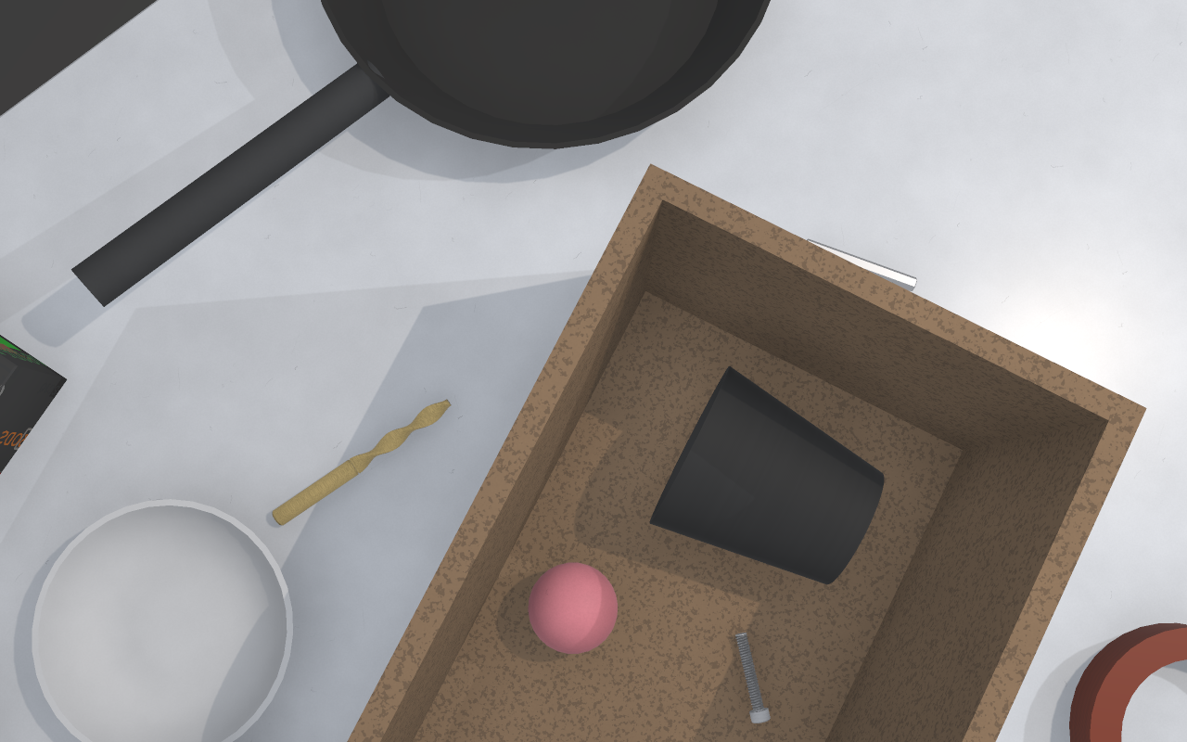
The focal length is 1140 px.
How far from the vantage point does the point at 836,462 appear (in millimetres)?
507

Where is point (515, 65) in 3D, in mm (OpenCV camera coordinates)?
(-41, -162, 602)

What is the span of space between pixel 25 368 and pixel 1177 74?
60.4 centimetres

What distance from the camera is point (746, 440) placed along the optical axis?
49.7cm

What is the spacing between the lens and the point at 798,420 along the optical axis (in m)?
0.517

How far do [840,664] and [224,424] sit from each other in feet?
1.091

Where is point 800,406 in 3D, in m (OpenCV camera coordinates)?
(0.105, 0.018, 0.577)

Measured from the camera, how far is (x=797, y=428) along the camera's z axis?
51.0 cm

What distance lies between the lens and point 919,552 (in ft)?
1.834

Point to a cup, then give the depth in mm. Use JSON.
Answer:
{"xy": [769, 485], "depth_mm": 495}

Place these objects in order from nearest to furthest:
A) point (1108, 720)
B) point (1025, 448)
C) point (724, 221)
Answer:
point (724, 221) → point (1025, 448) → point (1108, 720)

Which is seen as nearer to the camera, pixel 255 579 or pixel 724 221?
pixel 724 221

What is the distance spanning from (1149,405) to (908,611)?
0.569ft

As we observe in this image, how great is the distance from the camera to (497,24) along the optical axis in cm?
60.5

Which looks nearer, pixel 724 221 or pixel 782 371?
pixel 724 221

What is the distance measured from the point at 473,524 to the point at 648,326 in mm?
207

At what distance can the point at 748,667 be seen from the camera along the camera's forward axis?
553mm

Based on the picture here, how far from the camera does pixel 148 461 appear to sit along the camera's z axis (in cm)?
57.9
